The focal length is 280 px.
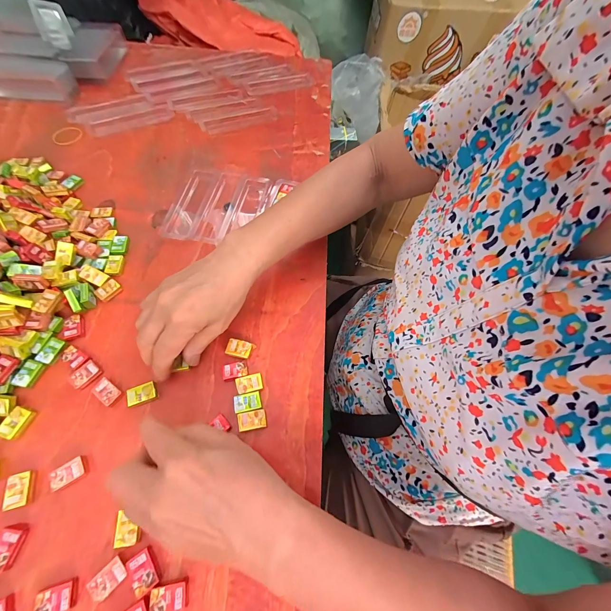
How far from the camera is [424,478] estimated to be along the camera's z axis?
0.293 meters

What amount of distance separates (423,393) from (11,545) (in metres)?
0.340

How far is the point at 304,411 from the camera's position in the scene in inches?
11.01

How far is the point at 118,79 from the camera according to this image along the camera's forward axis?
0.508m

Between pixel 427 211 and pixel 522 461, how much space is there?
8.44 inches

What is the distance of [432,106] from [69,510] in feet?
1.524

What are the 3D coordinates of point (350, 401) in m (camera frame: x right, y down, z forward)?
(0.057, 0.120, 0.348)

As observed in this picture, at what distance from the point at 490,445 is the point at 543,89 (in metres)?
0.226

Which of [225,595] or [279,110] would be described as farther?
[279,110]

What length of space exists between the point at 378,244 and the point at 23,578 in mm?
740

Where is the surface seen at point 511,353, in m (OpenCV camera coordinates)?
(0.125, 0.029, 0.169)

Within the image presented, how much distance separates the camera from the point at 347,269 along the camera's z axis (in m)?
0.811

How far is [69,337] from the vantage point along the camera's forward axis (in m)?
0.294

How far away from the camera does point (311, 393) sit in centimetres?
28.8

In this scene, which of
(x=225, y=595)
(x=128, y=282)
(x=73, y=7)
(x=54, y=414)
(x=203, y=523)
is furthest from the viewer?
(x=73, y=7)

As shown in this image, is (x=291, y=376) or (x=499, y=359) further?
(x=291, y=376)

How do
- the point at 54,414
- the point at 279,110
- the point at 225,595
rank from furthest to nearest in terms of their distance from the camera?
the point at 279,110 → the point at 54,414 → the point at 225,595

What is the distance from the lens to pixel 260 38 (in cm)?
75.0

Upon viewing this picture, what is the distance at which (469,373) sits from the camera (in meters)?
0.185

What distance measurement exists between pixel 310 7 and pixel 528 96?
1150 mm

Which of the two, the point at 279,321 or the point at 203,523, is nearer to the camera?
the point at 203,523

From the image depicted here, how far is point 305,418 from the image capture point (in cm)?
27.8

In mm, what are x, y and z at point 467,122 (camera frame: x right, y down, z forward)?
(130, -147, 224)
